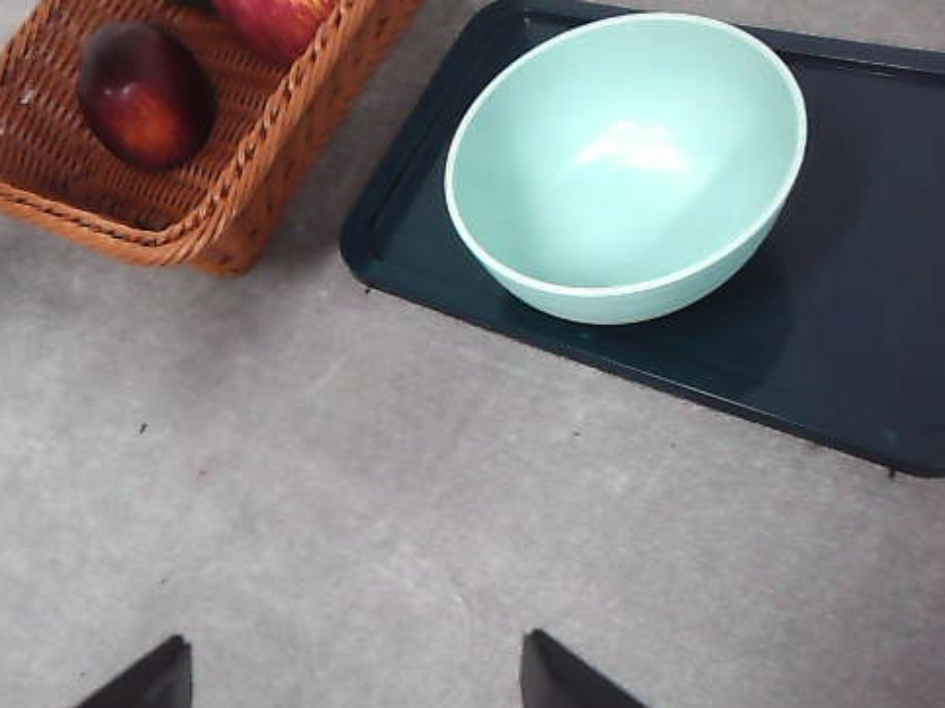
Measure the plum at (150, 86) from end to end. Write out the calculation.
Real size ≈ 6.2 cm
Edge pixels: (97, 140), (189, 49)
Size in the image = √((189 − 97)² + (140 − 49)²) = 129 px
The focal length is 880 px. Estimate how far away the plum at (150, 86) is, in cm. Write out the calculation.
Depth = focal length × real size ÷ size in the image = 880 × 6.2 ÷ 129 = 42.3 cm
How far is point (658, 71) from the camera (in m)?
0.336
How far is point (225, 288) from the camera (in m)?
0.425
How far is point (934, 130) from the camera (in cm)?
32.7
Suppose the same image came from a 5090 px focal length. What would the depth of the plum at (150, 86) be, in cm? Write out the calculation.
Depth = focal length × real size ÷ size in the image = 5090 × 6.2 ÷ 129 = 244.6 cm
